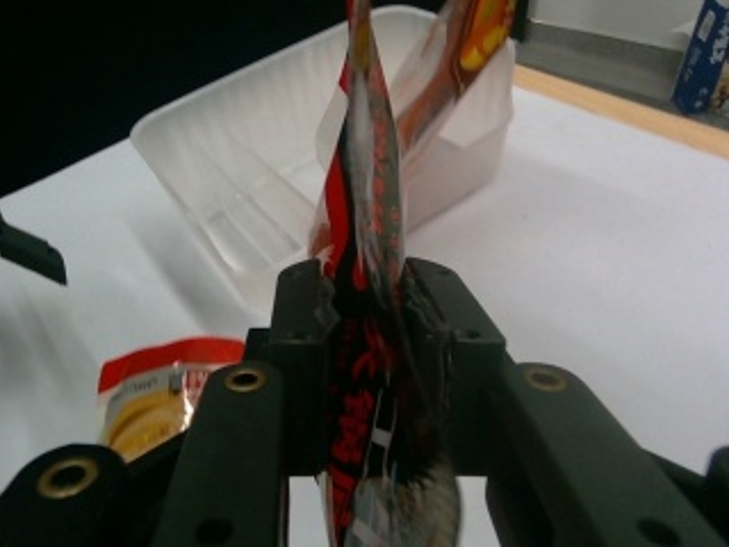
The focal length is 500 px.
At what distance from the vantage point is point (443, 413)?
77 millimetres

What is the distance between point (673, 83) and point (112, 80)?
1525mm

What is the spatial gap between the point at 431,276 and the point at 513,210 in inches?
10.84

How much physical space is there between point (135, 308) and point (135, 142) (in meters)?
0.113

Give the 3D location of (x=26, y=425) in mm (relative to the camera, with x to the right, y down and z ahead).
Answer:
(-205, 92, 281)

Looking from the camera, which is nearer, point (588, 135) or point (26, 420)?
point (26, 420)

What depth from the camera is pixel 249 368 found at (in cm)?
7.2

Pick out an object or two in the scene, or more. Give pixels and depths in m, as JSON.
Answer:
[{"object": "red snack packet", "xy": [363, 229], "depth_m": 0.086}]

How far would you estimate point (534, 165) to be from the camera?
382 mm

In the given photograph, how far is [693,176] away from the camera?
1.163ft

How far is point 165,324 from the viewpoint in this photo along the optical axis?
320mm

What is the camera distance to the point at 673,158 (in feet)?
1.211

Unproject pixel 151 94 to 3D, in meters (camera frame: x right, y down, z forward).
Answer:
(-0.480, -0.404, 1.074)

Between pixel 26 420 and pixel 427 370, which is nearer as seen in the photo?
pixel 427 370

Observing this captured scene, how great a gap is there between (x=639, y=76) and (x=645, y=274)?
1.571 m

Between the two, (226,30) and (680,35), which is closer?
(226,30)

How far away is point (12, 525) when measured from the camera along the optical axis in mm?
47

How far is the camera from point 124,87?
1.017 meters
